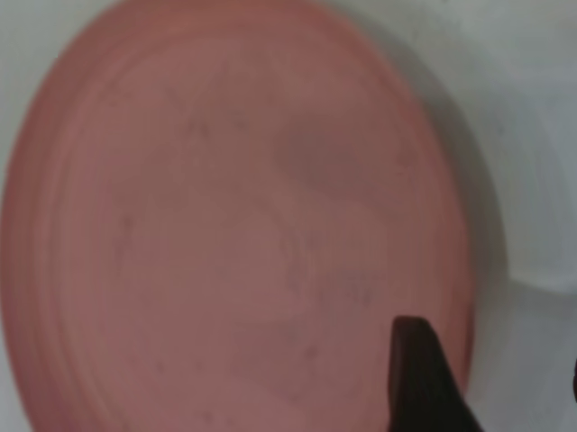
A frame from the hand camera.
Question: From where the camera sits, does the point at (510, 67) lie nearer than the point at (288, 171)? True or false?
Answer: True

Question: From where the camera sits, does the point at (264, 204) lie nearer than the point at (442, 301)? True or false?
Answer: False

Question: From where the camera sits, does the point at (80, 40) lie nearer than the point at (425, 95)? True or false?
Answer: False

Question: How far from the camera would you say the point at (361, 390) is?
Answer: 0.169 m

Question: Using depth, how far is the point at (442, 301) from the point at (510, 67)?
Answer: 0.067 m

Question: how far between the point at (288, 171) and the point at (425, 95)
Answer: 0.050 m

